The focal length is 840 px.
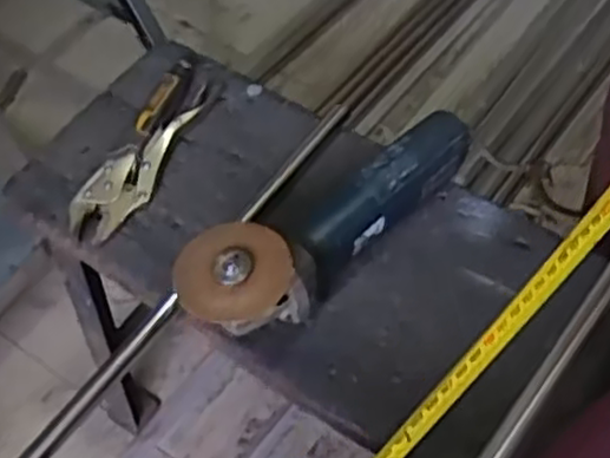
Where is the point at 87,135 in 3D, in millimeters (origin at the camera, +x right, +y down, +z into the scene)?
(-216, -94, 858)

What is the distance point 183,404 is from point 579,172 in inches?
26.33

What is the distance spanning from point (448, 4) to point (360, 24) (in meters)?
0.153

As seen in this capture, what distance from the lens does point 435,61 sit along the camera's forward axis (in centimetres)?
132.8

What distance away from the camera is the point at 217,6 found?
4.678ft

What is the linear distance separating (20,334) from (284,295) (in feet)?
2.150

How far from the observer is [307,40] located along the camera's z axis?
1.356 meters

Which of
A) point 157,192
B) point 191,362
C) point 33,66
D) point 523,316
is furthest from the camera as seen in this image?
point 33,66

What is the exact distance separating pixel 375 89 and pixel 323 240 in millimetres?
650

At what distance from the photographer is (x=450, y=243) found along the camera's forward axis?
2.388 ft

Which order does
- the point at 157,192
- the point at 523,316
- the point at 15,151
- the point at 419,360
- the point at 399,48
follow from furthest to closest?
1. the point at 399,48
2. the point at 15,151
3. the point at 157,192
4. the point at 419,360
5. the point at 523,316

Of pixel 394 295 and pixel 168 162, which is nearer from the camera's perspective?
pixel 394 295

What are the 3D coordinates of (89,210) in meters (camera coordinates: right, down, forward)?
(-0.194, -0.017, 0.777)

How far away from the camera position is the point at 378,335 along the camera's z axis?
678mm

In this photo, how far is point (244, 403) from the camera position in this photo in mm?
1100

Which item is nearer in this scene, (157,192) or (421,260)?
(421,260)

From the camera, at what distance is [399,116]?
131.3 cm

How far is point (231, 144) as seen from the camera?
0.826 meters

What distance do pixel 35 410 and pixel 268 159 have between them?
1.715 feet

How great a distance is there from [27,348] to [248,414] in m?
0.335

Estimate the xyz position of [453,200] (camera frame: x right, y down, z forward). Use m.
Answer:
(0.135, -0.026, 0.752)

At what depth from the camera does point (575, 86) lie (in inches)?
47.60

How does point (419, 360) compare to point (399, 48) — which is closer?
point (419, 360)
